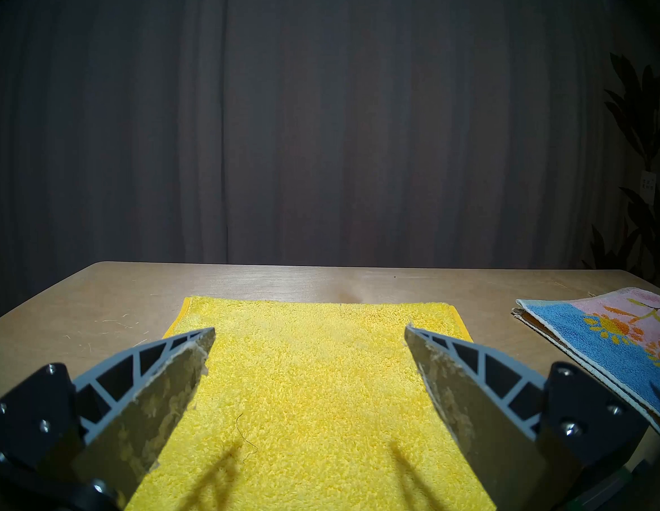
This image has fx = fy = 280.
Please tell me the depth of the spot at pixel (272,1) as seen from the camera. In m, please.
0.800 metres

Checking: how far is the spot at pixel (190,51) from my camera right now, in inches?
31.9 inches

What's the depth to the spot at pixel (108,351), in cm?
22.3 centimetres

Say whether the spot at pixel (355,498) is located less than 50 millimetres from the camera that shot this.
No

